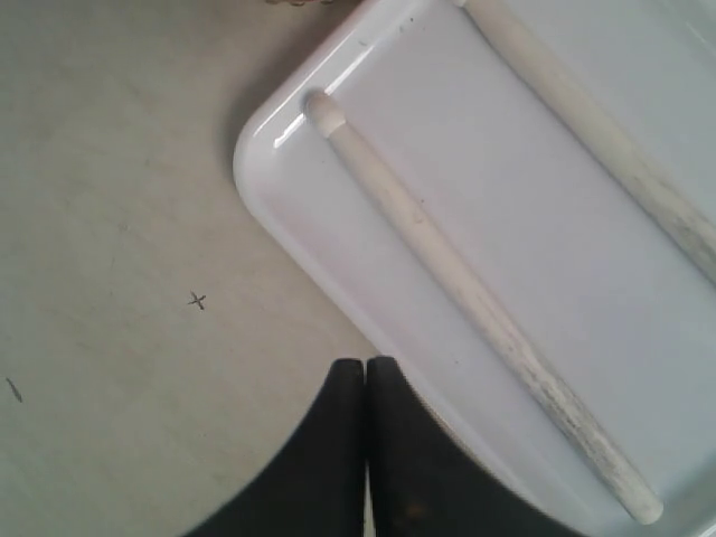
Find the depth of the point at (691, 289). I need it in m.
I'd say 0.235 meters.
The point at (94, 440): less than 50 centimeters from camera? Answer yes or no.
Yes
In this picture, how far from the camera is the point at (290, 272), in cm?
About 25.5 centimeters from the camera.
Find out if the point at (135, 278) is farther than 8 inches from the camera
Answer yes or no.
Yes
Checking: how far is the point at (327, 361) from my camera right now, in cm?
That's 25.7 centimeters.
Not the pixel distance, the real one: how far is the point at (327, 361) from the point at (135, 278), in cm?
~9.9 centimeters
